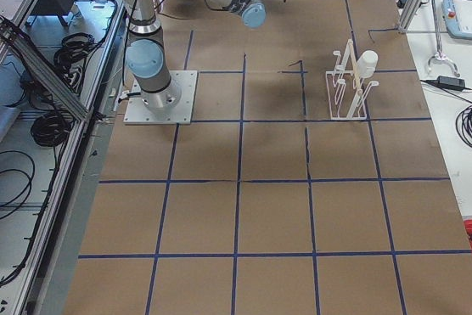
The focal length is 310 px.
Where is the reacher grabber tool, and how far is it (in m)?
(440, 57), 1.412 m
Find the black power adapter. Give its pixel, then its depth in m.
(454, 83), 1.339 m
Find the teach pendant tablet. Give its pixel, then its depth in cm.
(471, 19), 152.4 cm
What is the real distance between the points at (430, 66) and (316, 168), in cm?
77.3
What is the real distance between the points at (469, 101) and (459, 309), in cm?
82.5
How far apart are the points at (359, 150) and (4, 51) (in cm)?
156.6
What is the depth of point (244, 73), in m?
1.30
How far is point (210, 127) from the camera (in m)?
1.17
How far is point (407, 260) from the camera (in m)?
0.93
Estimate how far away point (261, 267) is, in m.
0.93
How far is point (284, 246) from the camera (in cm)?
95.5
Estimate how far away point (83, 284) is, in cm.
90.9
